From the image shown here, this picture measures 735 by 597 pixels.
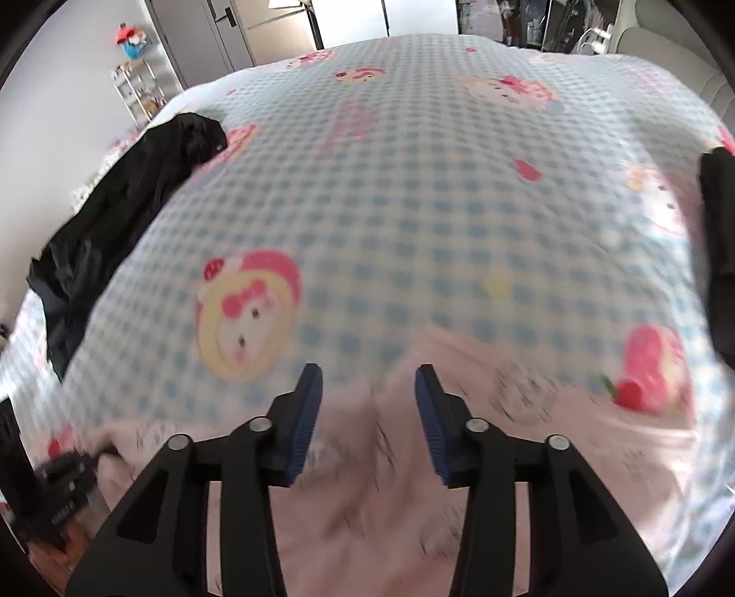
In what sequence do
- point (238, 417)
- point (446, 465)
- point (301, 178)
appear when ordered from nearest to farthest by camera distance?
1. point (446, 465)
2. point (238, 417)
3. point (301, 178)

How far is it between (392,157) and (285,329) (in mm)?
217

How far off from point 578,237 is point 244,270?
305 millimetres

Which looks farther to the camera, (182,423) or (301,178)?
(301,178)

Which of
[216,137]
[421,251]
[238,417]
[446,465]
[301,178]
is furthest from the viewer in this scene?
[216,137]

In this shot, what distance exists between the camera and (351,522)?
0.412 feet

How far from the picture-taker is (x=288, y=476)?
0.210 ft

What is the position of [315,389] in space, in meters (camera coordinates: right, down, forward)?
(-0.020, 0.035, 0.106)

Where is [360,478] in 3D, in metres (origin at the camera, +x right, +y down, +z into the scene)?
(-0.003, 0.103, 0.139)

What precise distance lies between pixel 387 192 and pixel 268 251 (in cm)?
12.5

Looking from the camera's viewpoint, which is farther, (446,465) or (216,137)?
(216,137)

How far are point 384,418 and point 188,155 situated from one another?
1.643 ft

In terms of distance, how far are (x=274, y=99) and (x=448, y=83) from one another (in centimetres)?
36.0

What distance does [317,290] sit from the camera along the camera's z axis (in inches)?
8.44

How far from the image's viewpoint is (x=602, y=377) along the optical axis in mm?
138

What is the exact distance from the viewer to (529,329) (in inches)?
6.59

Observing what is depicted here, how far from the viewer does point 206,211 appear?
306 millimetres

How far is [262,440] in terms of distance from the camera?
7.1 centimetres

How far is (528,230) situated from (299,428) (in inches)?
8.91

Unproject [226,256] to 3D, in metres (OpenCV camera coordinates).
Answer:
(-0.138, -0.042, 0.255)

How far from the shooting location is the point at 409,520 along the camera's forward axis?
0.12 metres

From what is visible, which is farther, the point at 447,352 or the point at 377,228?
the point at 377,228

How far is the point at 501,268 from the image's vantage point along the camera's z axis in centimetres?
19.4
